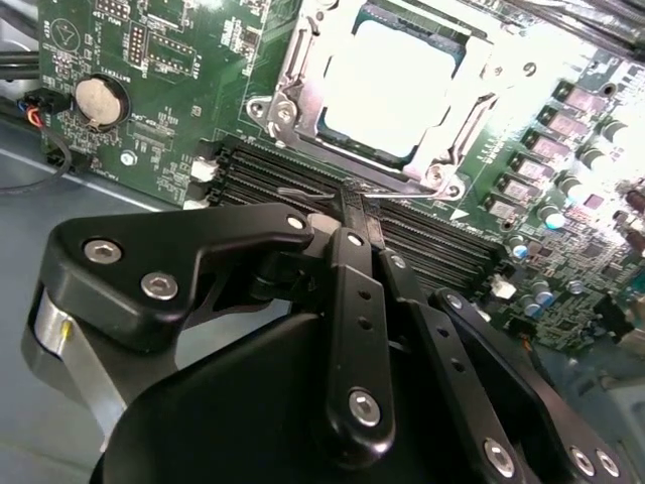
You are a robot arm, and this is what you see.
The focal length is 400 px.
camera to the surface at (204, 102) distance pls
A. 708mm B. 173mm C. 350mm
B.
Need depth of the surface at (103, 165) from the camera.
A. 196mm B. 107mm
A.
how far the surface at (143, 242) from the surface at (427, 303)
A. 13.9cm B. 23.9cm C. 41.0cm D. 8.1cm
D.
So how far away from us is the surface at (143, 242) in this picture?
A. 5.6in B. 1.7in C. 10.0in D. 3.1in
D.
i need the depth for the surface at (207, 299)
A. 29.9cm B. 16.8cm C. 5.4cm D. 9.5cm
D.
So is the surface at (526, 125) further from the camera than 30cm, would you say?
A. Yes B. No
B.
